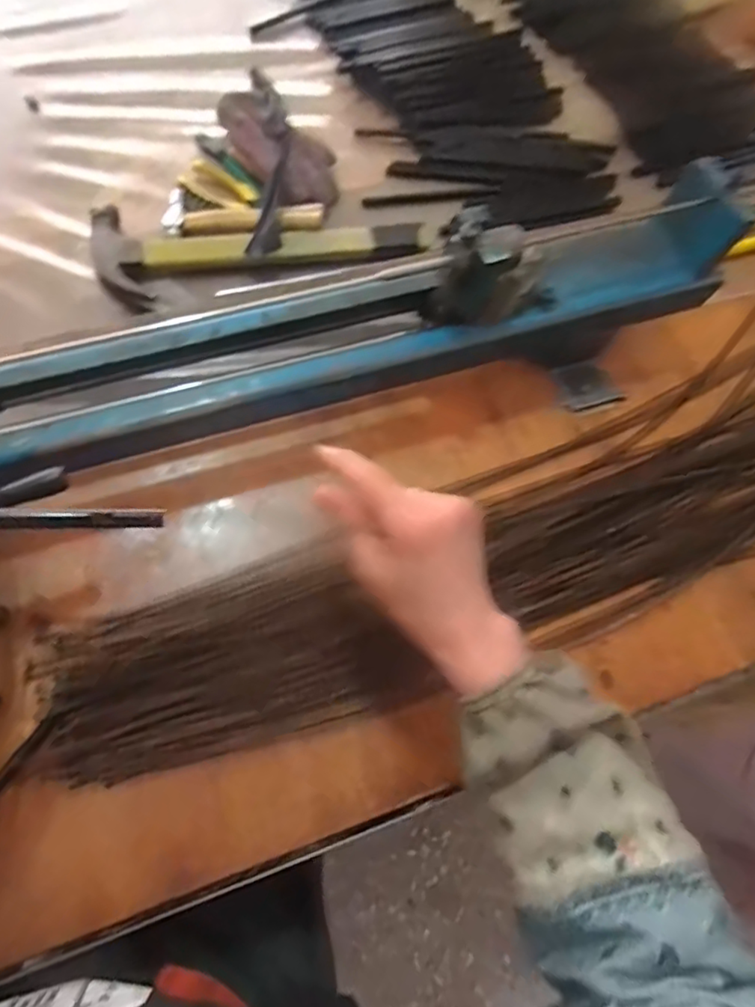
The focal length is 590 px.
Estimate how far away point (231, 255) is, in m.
0.557
